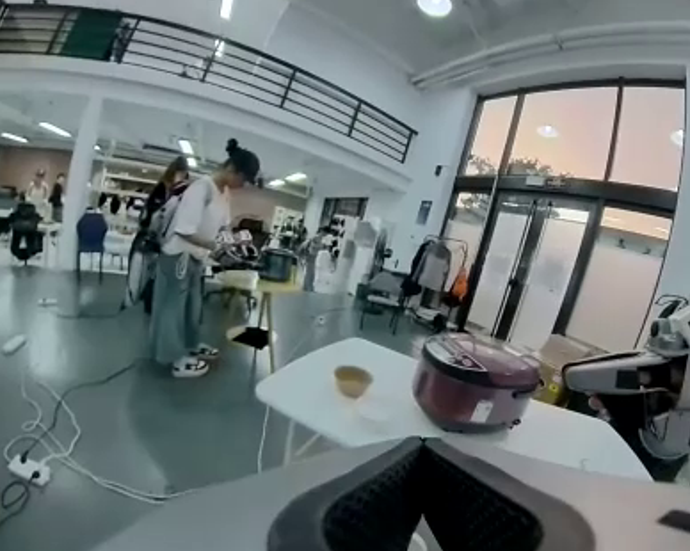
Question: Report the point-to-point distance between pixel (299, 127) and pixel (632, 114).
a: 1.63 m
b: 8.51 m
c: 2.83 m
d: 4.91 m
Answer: d

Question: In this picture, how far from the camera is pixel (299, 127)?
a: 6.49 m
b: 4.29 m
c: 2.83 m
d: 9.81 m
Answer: b

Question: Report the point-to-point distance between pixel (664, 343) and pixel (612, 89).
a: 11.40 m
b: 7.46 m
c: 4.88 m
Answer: c

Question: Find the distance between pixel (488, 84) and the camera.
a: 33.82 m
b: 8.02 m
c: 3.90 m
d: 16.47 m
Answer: c

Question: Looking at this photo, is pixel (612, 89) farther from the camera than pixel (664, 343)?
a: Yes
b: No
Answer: a

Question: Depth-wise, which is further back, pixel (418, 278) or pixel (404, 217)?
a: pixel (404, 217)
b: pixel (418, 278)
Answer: a

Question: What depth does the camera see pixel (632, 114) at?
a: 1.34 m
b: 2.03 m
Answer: b

